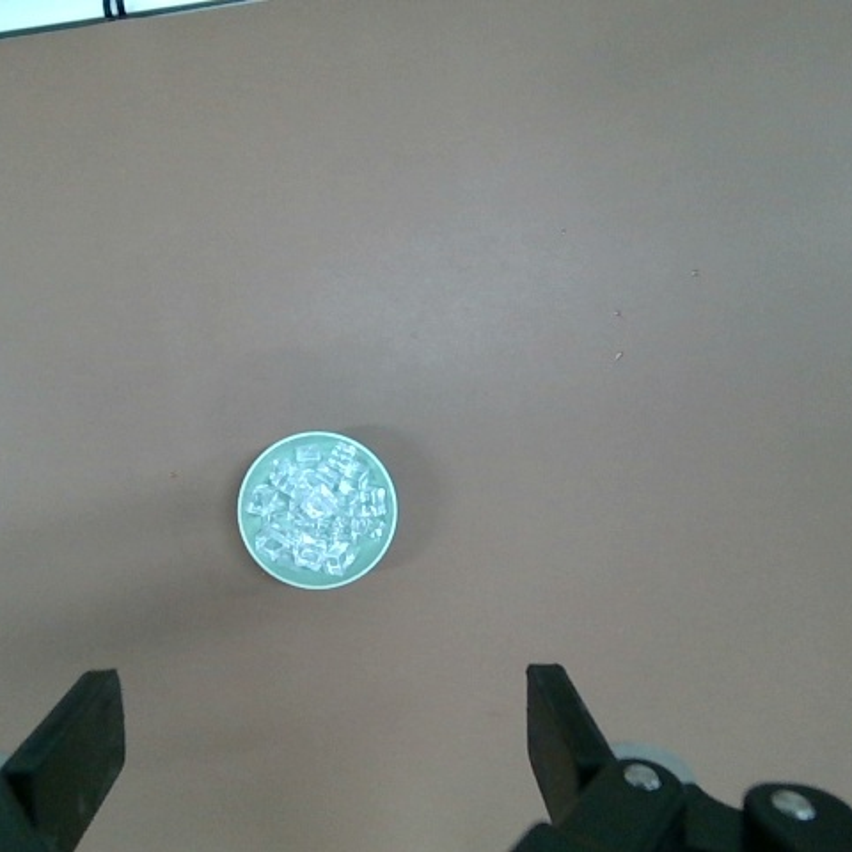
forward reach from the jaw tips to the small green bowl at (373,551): 416 millimetres
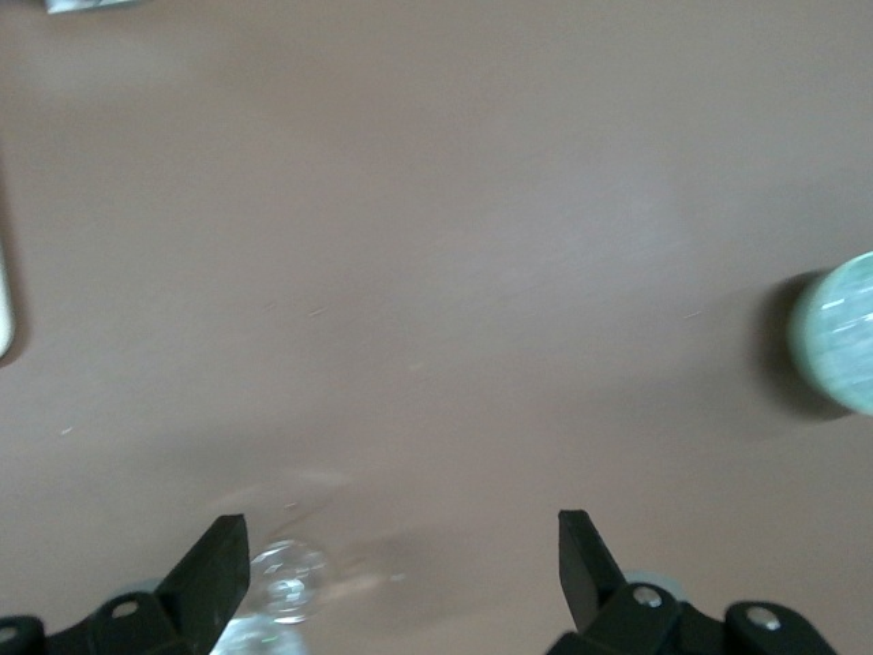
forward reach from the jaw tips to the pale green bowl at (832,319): 272 millimetres
